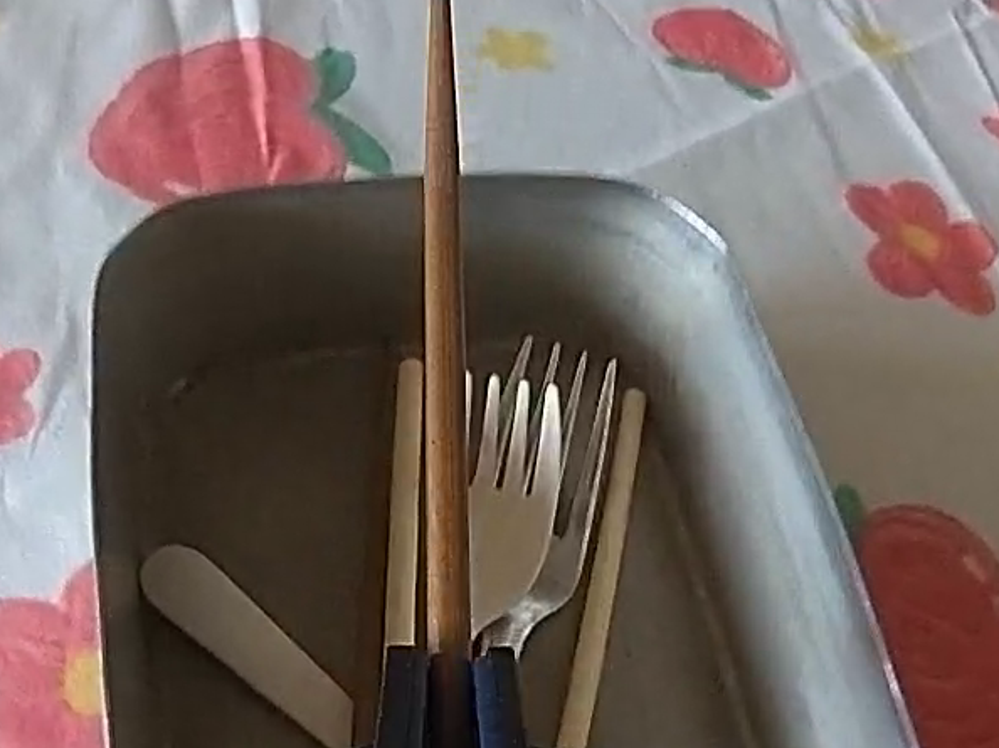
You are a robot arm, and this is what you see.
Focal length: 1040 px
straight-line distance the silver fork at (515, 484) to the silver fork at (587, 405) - 3 centimeters.
